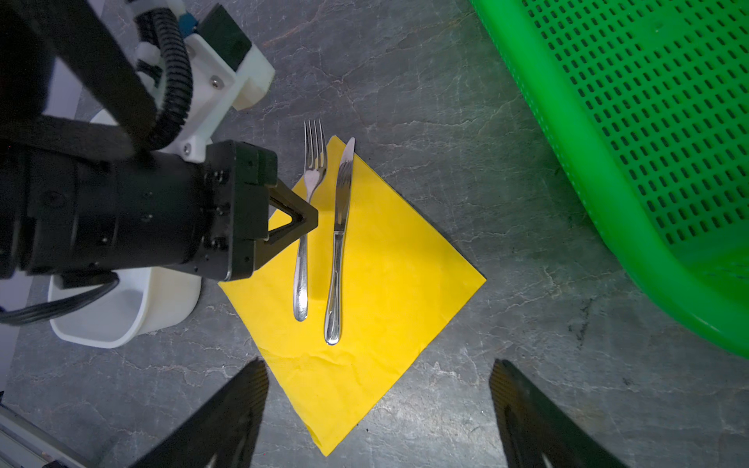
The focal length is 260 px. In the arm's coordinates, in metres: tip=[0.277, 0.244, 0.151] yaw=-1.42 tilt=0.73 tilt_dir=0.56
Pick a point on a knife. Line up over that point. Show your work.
Knife: pixel (347, 160)
Going straight down, the gripper lands at: (429, 321)
Offset right in the picture ≈ -0.075 m
Offset up in the picture ≈ 0.144 m
Picture right, in the arm's axes = (cos(yaw), sin(yaw)) = (cos(-1.42), sin(-1.42)) = (0.150, -0.989)
Picture up, in the arm's axes = (-sin(yaw), cos(yaw)) = (0.989, 0.150)
Move = offset right × picture right + offset up × picture up = -0.075 × (0.150, -0.989) + 0.144 × (0.989, 0.150) = (0.131, 0.096) m
Goal = tip + move = (0.277, 0.244) + (0.131, 0.096) = (0.408, 0.340) m
Distance to move = √(0.131² + 0.096²) = 0.162 m
Already lined up (within 0.02 m)? 0.162 ≥ 0.02, so no
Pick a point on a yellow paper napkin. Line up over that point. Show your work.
Yellow paper napkin: pixel (409, 283)
Going straight down, the gripper lands at: (429, 321)
Offset right in the picture ≈ -0.016 m
Offset up in the picture ≈ 0.029 m
Picture right, in the arm's axes = (cos(yaw), sin(yaw)) = (cos(-1.42), sin(-1.42)) = (0.150, -0.989)
Picture up, in the arm's axes = (-sin(yaw), cos(yaw)) = (0.989, 0.150)
Move = offset right × picture right + offset up × picture up = -0.016 × (0.150, -0.989) + 0.029 × (0.989, 0.150) = (0.026, 0.020) m
Goal = tip + move = (0.277, 0.244) + (0.026, 0.020) = (0.303, 0.264) m
Distance to move = √(0.026² + 0.020²) = 0.033 m
Already lined up (within 0.02 m)? 0.033 ≥ 0.02, so no
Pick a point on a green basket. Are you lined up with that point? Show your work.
Green basket: pixel (630, 73)
Going straight down, the gripper lands at: (429, 321)
Offset right in the picture ≈ 0.159 m
Offset up in the picture ≈ 0.173 m
Picture right, in the arm's axes = (cos(yaw), sin(yaw)) = (cos(-1.42), sin(-1.42)) = (0.150, -0.989)
Picture up, in the arm's axes = (-sin(yaw), cos(yaw)) = (0.989, 0.150)
Move = offset right × picture right + offset up × picture up = 0.159 × (0.150, -0.989) + 0.173 × (0.989, 0.150) = (0.195, -0.131) m
Goal = tip + move = (0.277, 0.244) + (0.195, -0.131) = (0.472, 0.113) m
Distance to move = √(0.195² + (-0.131)²) = 0.235 m
Lined up (within 0.02 m)? 0.235 ≥ 0.02, so no
